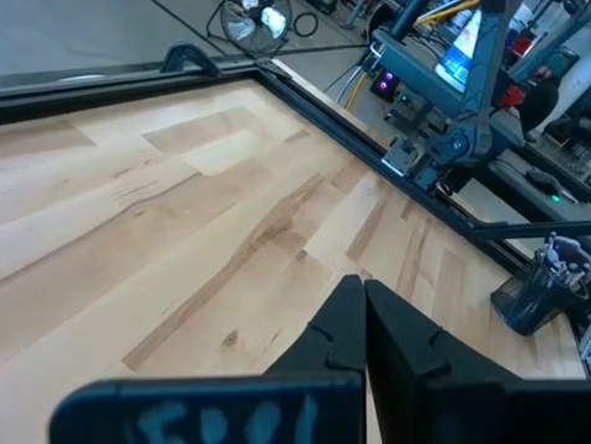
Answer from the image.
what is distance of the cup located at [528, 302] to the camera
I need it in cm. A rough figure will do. 54 centimeters.
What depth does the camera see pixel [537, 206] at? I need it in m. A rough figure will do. 0.92 meters.
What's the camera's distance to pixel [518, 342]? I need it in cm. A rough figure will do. 53 centimeters.
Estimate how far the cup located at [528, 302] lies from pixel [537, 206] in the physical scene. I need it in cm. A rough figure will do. 48 centimeters.
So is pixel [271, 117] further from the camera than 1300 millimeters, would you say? No.
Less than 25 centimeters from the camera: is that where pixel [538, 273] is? No.
